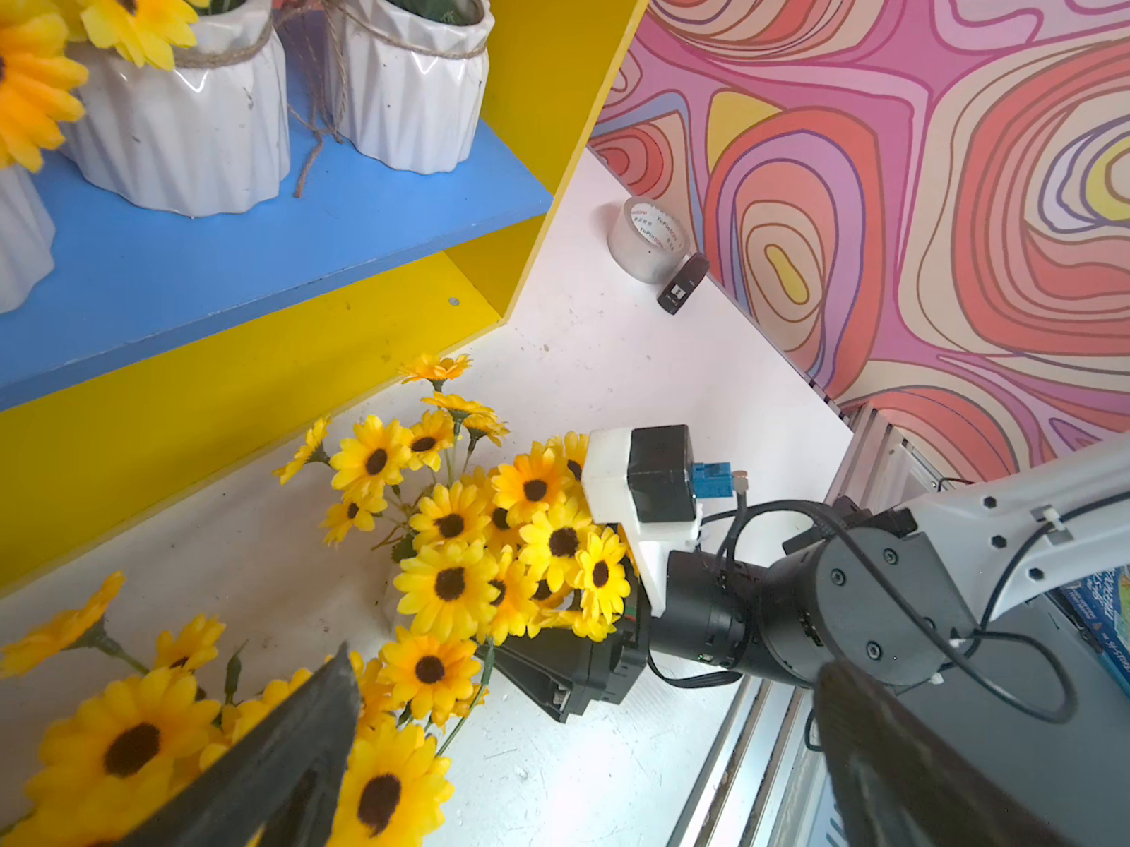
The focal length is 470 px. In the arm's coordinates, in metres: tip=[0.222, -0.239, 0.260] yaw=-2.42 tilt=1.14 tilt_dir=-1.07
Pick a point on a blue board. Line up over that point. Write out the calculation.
Blue board: pixel (159, 277)
Spot straight below the gripper: (403, 745)
Gap right in the picture ≈ -0.154 m
Gap up in the picture ≈ 0.149 m
Picture right, in the arm's axes = (cos(yaw), sin(yaw)) = (cos(-2.42), sin(-2.42)) = (-0.751, -0.661)
Picture up, in the arm's axes = (-sin(yaw), cos(yaw)) = (0.661, -0.751)
Move = gap right × picture right + gap up × picture up = -0.154 × (-0.751, -0.661) + 0.149 × (0.661, -0.751) = (0.214, -0.010) m
New position = tip + move = (0.222, -0.239) + (0.214, -0.010) = (0.436, -0.249) m
Distance to move = √(0.214² + (-0.010)²) = 0.214 m
Lined up to begin with (within 0.02 m)? 0.214 ≥ 0.02, so no
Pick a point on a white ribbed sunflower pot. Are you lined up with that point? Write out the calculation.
White ribbed sunflower pot: pixel (405, 63)
Spot straight below the gripper: (403, 745)
Gap right in the picture ≈ -0.088 m
Gap up in the picture ≈ 0.272 m
Picture right, in the arm's axes = (cos(yaw), sin(yaw)) = (cos(-2.42), sin(-2.42)) = (-0.751, -0.661)
Picture up, in the arm's axes = (-sin(yaw), cos(yaw)) = (0.661, -0.751)
Move = gap right × picture right + gap up × picture up = -0.088 × (-0.751, -0.661) + 0.272 × (0.661, -0.751) = (0.246, -0.146) m
New position = tip + move = (0.222, -0.239) + (0.246, -0.146) = (0.468, -0.385) m
Distance to move = √(0.246² + (-0.146)²) = 0.286 m
Lined up (within 0.02 m)? 0.286 ≥ 0.02, so no
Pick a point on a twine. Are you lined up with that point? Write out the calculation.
Twine: pixel (207, 63)
Spot straight below the gripper: (403, 745)
Gap right in the picture ≈ -0.146 m
Gap up in the picture ≈ 0.195 m
Picture right, in the arm's axes = (cos(yaw), sin(yaw)) = (cos(-2.42), sin(-2.42)) = (-0.751, -0.661)
Picture up, in the arm's axes = (-sin(yaw), cos(yaw)) = (0.661, -0.751)
Move = gap right × picture right + gap up × picture up = -0.146 × (-0.751, -0.661) + 0.195 × (0.661, -0.751) = (0.239, -0.050) m
New position = tip + move = (0.222, -0.239) + (0.239, -0.050) = (0.461, -0.289) m
Distance to move = √(0.239² + (-0.050)²) = 0.244 m
Lined up (within 0.02 m)? 0.244 ≥ 0.02, so no
